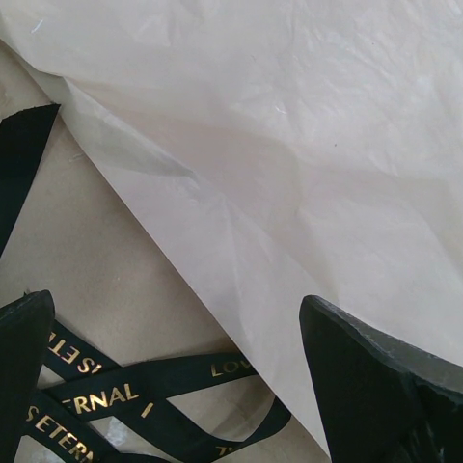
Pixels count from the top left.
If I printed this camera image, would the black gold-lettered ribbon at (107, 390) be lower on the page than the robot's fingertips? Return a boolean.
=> True
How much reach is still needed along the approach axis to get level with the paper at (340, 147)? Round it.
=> 14 cm
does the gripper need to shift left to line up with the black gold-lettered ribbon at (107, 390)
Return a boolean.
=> True
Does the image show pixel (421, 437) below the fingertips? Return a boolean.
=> True
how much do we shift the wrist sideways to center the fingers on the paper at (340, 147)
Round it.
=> Right by 10 cm
